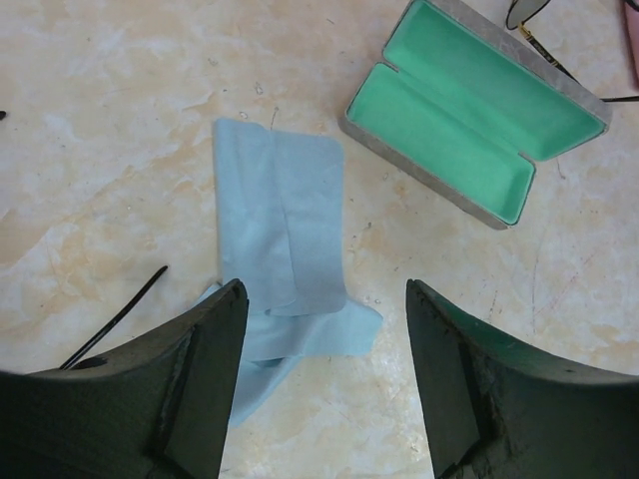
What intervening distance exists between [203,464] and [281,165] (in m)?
0.214

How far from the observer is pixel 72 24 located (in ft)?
0.872

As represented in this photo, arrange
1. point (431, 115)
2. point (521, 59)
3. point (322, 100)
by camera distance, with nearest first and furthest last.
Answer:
point (521, 59) → point (322, 100) → point (431, 115)

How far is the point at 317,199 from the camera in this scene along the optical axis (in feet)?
0.930

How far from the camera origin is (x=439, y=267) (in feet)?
0.975

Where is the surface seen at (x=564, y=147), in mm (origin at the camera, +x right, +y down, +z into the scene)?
(178, -69, 286)

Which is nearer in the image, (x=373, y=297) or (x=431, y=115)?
(x=373, y=297)

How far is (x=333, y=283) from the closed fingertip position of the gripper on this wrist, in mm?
122

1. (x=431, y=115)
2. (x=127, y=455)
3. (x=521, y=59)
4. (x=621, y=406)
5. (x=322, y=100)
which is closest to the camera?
(x=621, y=406)

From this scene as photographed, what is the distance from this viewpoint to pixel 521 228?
324 mm

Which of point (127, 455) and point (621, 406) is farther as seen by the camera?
point (127, 455)

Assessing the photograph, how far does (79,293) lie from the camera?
9.15 inches

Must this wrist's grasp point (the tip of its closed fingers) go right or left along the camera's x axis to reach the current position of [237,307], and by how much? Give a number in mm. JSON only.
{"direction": "left", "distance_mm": 31}

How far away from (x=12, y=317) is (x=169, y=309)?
85 millimetres

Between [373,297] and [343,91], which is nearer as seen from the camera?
[373,297]

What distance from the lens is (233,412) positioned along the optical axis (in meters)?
0.230

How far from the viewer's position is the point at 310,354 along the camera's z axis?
0.243m

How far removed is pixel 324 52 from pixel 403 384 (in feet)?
0.857

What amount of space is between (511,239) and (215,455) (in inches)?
11.28

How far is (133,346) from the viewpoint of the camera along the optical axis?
8.7 cm

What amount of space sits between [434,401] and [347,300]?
0.151 metres

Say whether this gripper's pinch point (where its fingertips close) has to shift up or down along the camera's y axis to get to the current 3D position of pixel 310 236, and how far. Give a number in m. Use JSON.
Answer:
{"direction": "up", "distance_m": 0.022}

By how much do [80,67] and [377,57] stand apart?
22.2 cm

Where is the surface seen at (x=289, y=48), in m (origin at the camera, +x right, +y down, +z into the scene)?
(-0.028, -0.151, 0.305)

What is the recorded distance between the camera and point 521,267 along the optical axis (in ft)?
1.037

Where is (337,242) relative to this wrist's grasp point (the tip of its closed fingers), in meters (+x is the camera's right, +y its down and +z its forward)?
(0.009, -0.017, 0.131)

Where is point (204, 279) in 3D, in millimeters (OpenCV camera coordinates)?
(-78, 26, 252)
